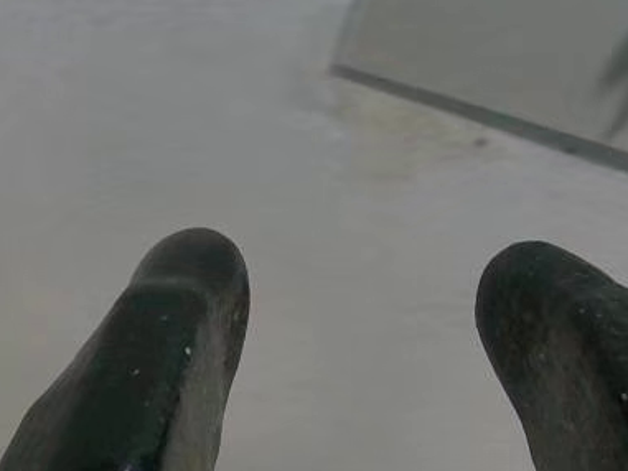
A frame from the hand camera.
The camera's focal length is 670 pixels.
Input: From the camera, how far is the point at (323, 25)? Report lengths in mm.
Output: around 320 mm
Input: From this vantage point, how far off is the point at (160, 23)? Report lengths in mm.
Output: around 314 mm
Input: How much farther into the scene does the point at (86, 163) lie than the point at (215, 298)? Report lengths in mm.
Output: around 267 mm
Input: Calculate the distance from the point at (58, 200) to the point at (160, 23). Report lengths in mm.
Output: around 111 mm
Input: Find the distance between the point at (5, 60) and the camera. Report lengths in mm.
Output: around 315 mm
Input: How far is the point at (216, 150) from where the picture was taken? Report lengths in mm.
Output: around 349 mm
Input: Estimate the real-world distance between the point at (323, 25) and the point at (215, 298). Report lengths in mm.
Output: around 265 mm
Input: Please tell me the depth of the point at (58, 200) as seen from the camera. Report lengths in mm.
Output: around 355 mm
